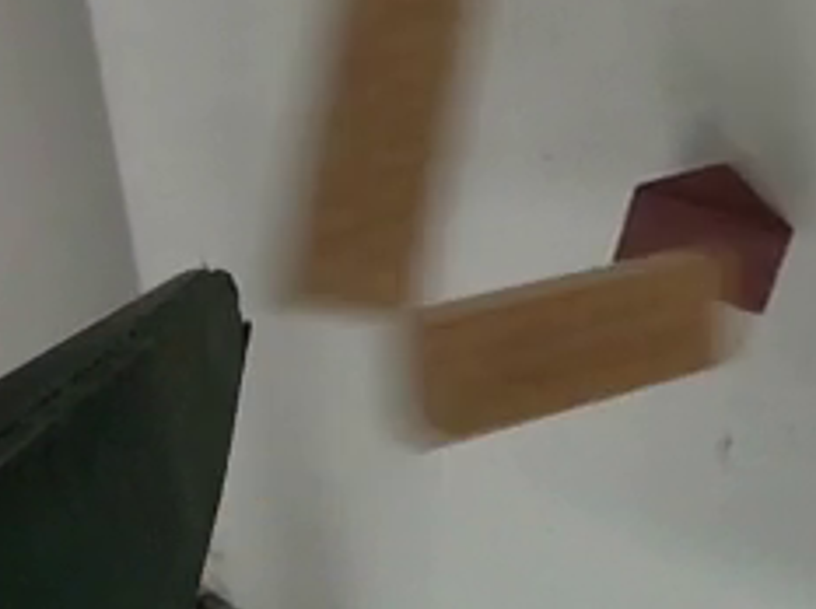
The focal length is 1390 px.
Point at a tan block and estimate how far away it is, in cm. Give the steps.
Pixel: (502, 358)
Endpoints: (557, 279), (588, 401)
Apparent span = √((588 - 557)² + (401 - 279)²) = 126 px
Actual span ≈ 2.6 cm
Depth = focal length · actual span / apparent span = 1390 · 2.6 / 126 = 28.7 cm
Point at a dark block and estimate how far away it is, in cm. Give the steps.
Pixel: (705, 208)
Endpoints: (632, 196), (782, 255)
Apparent span = √((782 - 632)² + (255 - 196)²) = 161 px
Actual span ≈ 4.0 cm
Depth = focal length · actual span / apparent span = 1390 · 4.0 / 161 = 34.5 cm
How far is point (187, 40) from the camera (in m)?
0.684
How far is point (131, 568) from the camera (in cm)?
11.3
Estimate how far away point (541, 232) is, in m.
0.438
